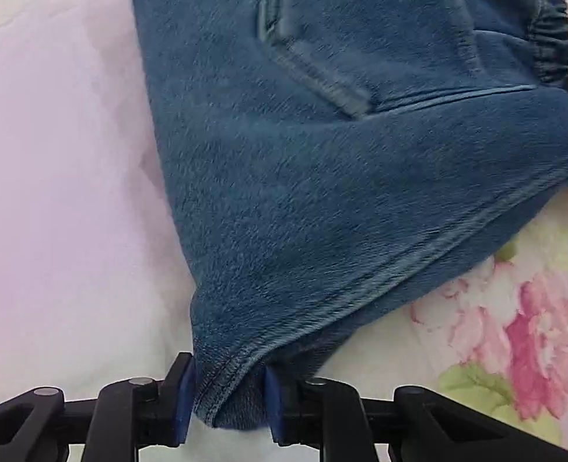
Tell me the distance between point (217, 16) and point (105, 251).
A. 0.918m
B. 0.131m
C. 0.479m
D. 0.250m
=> B. 0.131m
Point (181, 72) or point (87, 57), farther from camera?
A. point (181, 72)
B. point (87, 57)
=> B. point (87, 57)
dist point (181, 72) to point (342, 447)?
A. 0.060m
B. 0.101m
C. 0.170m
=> C. 0.170m
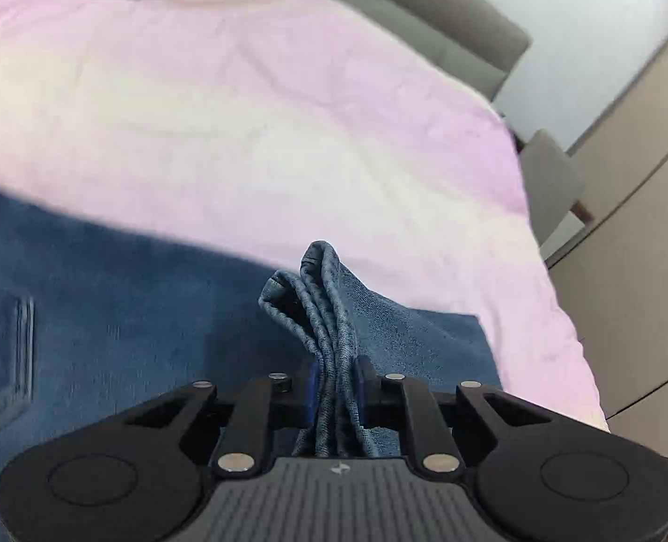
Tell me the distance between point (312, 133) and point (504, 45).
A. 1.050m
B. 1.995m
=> A. 1.050m
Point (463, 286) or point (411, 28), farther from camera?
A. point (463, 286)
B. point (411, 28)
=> B. point (411, 28)
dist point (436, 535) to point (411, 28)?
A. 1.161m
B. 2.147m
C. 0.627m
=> A. 1.161m
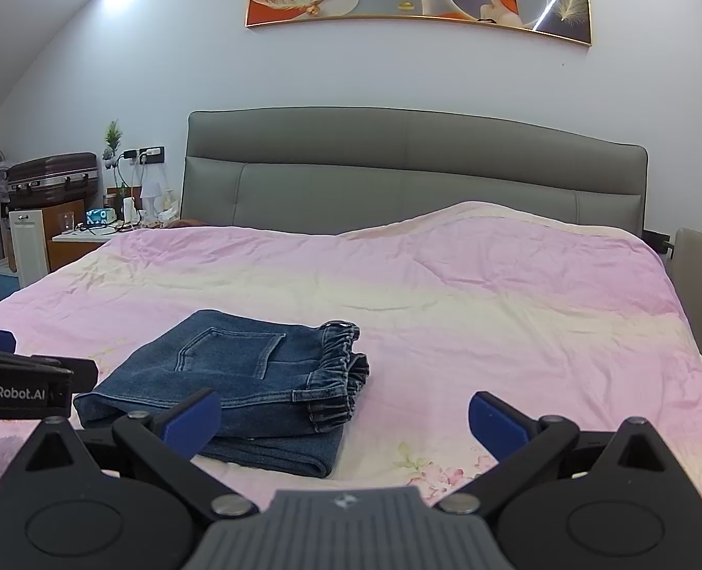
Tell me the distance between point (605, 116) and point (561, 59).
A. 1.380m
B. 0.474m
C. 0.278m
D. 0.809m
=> C. 0.278m
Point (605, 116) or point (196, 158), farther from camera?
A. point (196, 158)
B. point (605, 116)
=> A. point (196, 158)
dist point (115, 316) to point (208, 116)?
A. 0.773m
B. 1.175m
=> B. 1.175m
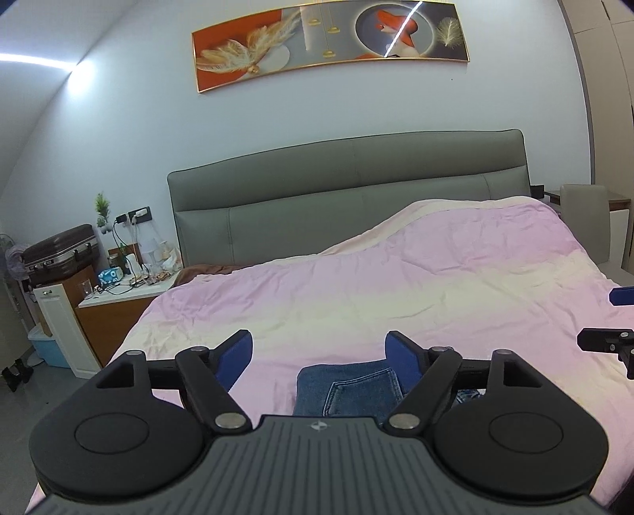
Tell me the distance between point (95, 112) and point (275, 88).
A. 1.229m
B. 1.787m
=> A. 1.229m
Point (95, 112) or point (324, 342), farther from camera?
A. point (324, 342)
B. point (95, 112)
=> B. point (95, 112)
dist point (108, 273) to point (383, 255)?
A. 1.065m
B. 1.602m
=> B. 1.602m
